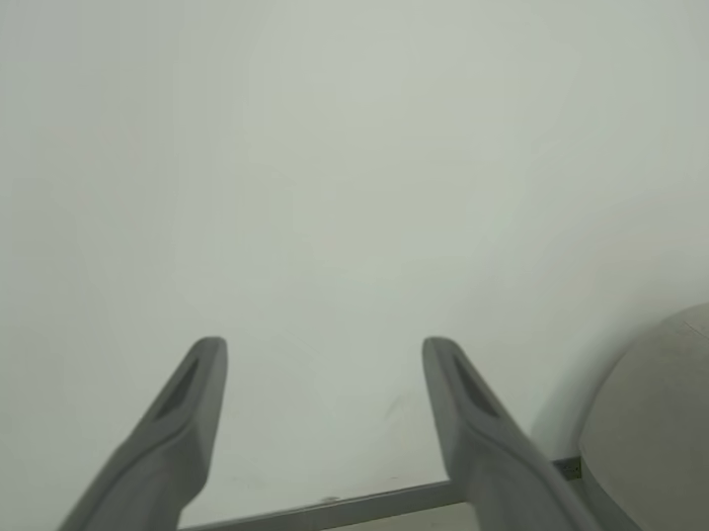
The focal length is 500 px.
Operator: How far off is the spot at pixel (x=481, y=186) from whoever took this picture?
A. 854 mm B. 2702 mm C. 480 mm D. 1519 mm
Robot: C. 480 mm
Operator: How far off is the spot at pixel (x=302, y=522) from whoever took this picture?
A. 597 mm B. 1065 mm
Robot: A. 597 mm
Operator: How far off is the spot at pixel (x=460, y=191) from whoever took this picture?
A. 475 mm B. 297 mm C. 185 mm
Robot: A. 475 mm
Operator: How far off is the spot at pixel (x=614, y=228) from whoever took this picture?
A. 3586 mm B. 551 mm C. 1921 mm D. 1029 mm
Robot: B. 551 mm
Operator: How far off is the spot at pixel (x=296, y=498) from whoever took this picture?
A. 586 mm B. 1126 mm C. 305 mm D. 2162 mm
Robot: A. 586 mm
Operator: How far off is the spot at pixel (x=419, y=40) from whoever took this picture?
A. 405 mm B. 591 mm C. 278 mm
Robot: A. 405 mm
